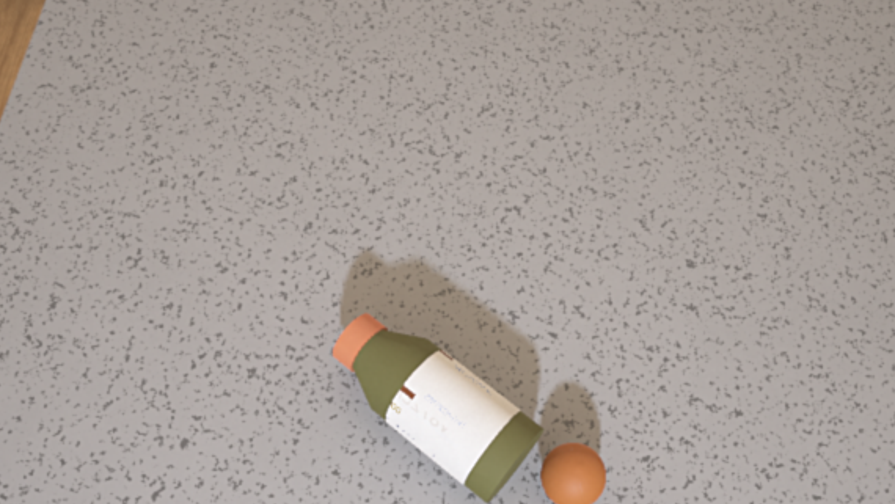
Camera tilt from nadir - 31 deg
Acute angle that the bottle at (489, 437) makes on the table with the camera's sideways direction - 40 deg
